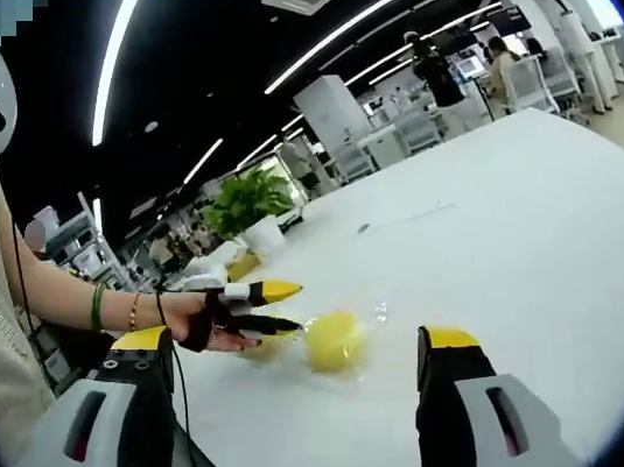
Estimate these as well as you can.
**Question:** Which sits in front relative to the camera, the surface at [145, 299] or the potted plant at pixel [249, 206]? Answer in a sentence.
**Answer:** Of the surface at [145, 299] and the potted plant at pixel [249, 206], the lower depth value goes to the surface at [145, 299].

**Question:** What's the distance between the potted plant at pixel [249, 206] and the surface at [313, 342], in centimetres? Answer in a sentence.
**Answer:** The potted plant at pixel [249, 206] and the surface at [313, 342] are 66.9 centimetres apart.

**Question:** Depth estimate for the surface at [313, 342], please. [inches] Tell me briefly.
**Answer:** The surface at [313, 342] is at a depth of 11.6 inches.

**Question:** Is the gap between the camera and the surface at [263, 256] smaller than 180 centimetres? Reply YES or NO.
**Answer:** YES

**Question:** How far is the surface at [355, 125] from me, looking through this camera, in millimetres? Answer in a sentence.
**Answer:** From the lens, the surface at [355, 125] is about 5096 millimetres away.

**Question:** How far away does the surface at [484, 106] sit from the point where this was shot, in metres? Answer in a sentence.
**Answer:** The distance between the lens and the surface at [484, 106] is 2.532 metres.

